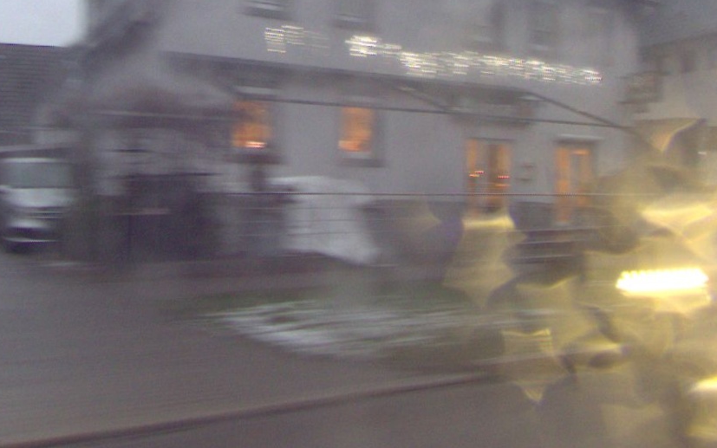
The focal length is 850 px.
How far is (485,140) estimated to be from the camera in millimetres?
22640

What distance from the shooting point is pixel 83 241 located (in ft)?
45.0

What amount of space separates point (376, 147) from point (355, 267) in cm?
667

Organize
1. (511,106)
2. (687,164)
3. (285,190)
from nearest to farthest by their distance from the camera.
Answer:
1. (285,190)
2. (511,106)
3. (687,164)

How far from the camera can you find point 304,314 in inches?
336

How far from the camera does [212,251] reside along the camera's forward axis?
12963 mm

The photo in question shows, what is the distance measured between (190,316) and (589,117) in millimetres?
17606

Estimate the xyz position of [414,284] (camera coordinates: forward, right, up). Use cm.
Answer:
(1096, 66, -72)

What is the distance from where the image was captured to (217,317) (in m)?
8.74

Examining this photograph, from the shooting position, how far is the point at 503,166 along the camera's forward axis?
22189mm

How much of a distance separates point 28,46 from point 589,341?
42.8 m

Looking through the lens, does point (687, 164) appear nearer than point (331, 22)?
No

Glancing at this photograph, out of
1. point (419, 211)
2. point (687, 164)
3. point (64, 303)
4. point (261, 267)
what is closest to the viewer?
point (64, 303)

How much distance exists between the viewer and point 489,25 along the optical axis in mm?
21671

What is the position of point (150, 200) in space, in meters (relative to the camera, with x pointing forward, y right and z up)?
(12.74, -3.19, 0.34)

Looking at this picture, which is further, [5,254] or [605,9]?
[605,9]

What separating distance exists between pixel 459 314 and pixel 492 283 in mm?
2128

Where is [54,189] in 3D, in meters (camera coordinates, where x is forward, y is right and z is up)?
(15.64, -5.80, 0.61)

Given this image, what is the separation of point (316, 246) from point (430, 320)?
5.98m

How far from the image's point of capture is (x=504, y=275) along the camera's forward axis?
40.2ft

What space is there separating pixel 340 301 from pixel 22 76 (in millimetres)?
39233

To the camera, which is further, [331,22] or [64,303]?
[331,22]

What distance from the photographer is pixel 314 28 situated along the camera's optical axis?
1796 centimetres
